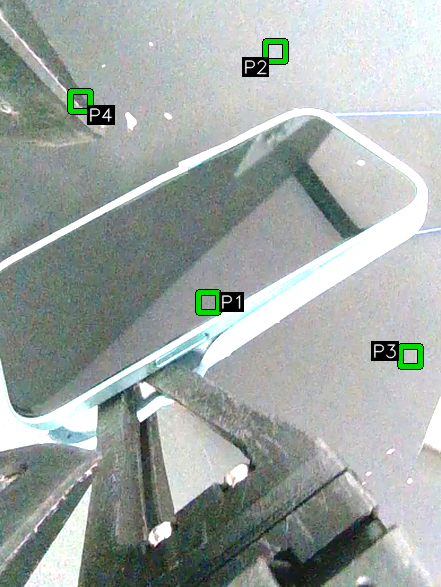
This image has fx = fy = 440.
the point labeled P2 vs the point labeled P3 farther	The point labeled P3
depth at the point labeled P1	5.4 inches
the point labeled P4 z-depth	3.4 inches
